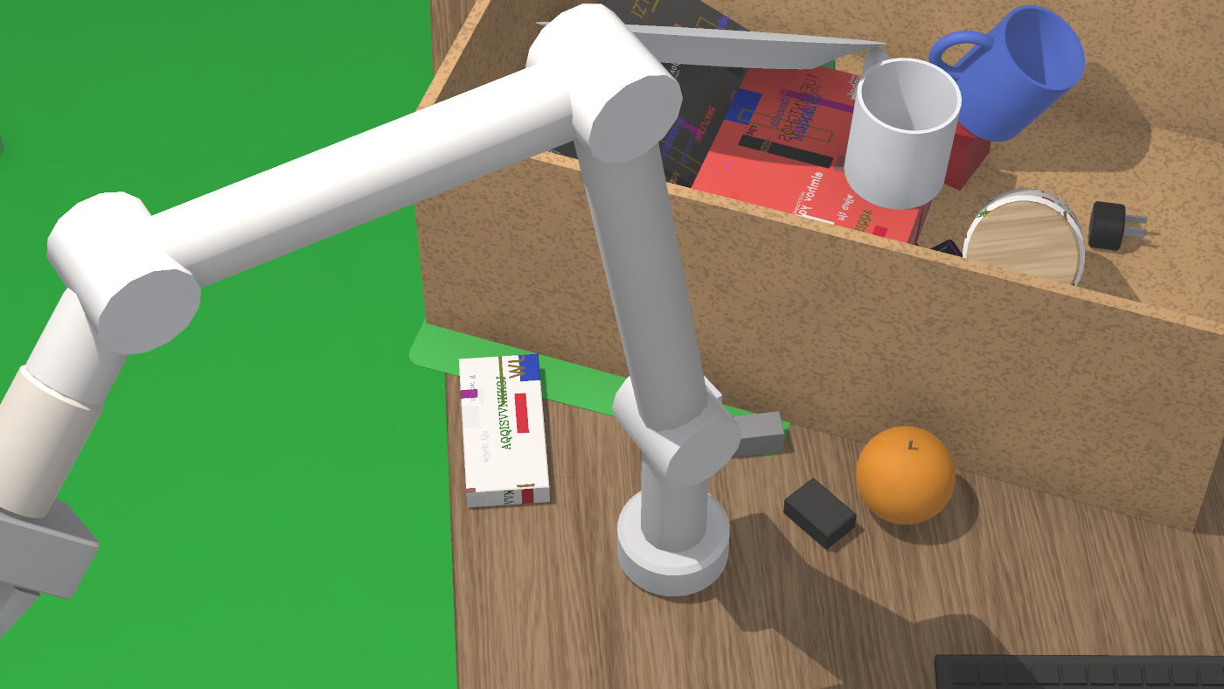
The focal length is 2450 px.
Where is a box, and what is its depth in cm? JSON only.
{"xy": [504, 431], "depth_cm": 181.5}
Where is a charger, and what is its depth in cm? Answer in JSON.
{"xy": [1112, 226], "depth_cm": 192.4}
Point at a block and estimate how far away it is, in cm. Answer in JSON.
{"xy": [819, 513], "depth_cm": 177.0}
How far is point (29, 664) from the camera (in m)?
2.501
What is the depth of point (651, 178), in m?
1.404
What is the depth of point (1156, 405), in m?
1.689
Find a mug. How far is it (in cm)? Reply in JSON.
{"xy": [999, 80], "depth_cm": 190.0}
